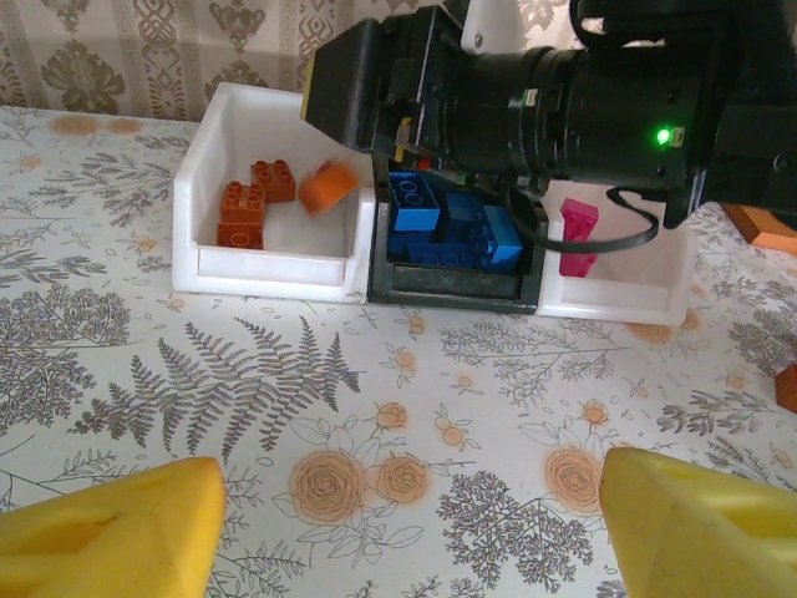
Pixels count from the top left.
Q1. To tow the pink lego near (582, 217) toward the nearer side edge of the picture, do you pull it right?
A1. Yes

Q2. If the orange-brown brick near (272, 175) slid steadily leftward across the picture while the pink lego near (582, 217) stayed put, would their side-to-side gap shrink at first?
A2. No

